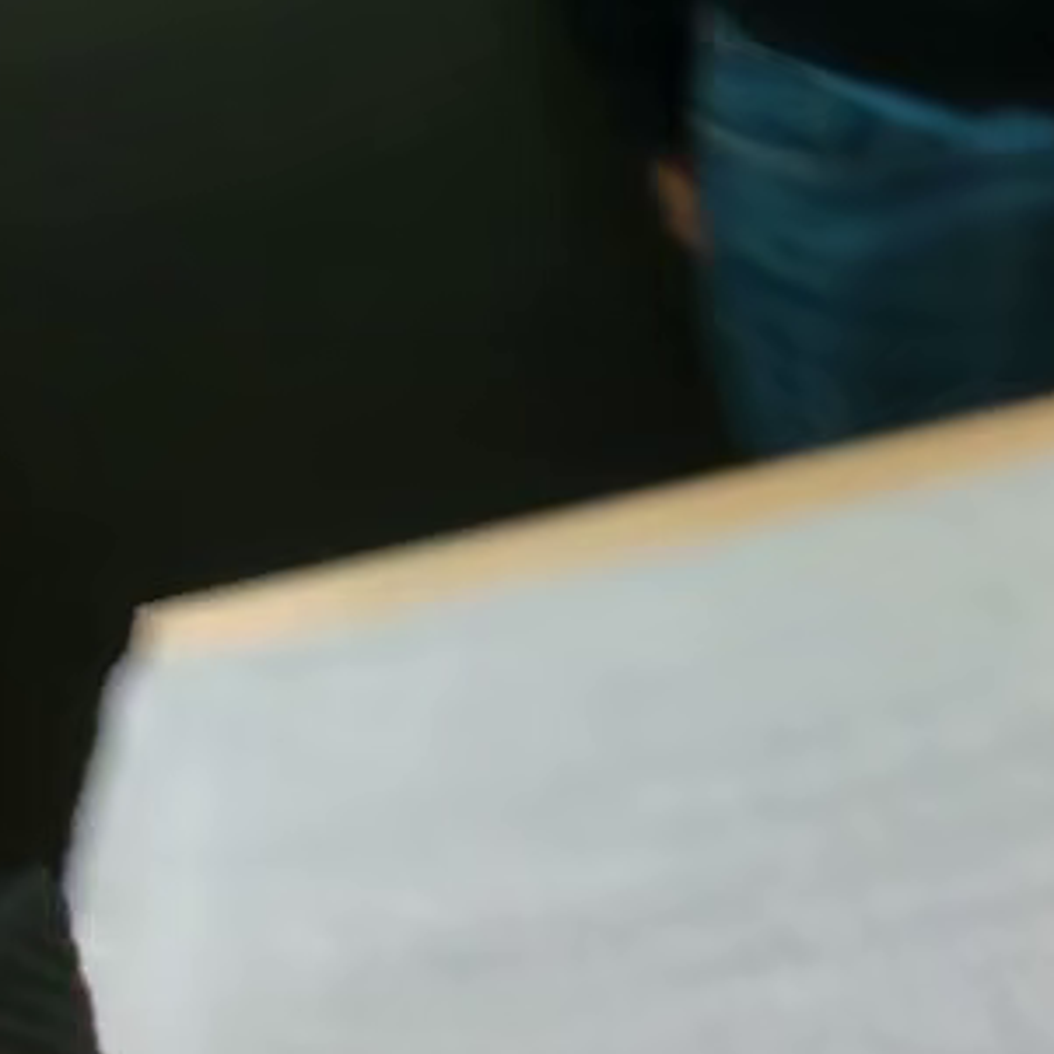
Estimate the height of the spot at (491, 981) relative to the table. Its height is 0.0 inches.
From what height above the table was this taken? It's 17.2 inches up.
